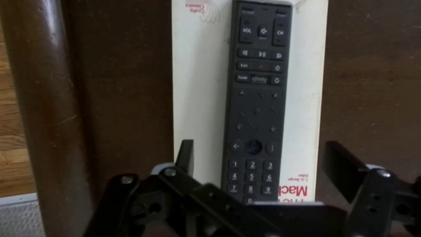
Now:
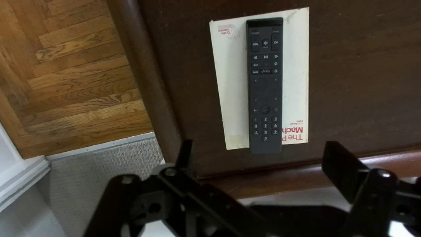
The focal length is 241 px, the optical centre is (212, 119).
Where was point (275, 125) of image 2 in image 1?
[269, 178]
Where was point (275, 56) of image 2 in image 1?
[278, 55]
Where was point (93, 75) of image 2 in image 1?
[14, 106]
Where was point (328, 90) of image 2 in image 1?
[347, 128]
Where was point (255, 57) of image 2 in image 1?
[244, 52]
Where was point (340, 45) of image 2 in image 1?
[366, 61]
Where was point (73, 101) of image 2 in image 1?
out of view
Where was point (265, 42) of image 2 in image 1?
[263, 30]
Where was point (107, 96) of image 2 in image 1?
hidden
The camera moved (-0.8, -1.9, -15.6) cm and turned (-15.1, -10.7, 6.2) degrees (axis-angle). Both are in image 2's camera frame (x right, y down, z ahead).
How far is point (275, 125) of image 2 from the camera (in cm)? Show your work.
In image 1: (269, 178)
Lens distortion: small
With the camera's turn undone = (269, 178) rotated by (15.1, 10.7, -6.2) degrees = (320, 106)
Parallax in x = 320 - 275 = 45 px
Pixels from centre = 320 - 212 = 108 px
Depth = (focal length * move right - pixels from centre * move ahead) / parallax = (241 * (-0.8) - 108 * (-15.6)) / 45 = (-192.8 - (-1684.8)) / 45 = 1492 / 45 = 33.2 cm
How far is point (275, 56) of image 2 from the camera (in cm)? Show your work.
In image 1: (278, 55)
Lens distortion: small
With the camera's turn undone = (278, 55) rotated by (15.1, 10.7, -6.2) degrees = (329, -40)
Parallax in y = -40 - 56 = -96 px
Pixels from centre = -40 - 119 = -159 px
Depth = (focal length * move down - pixels from centre * move ahead) / parallax = (241 * (-1.9) - (-159) * (-15.6)) / (-96) = (-457.9 - 2480.4) / (-96) = -2938.3 / (-96) = 30.6 cm
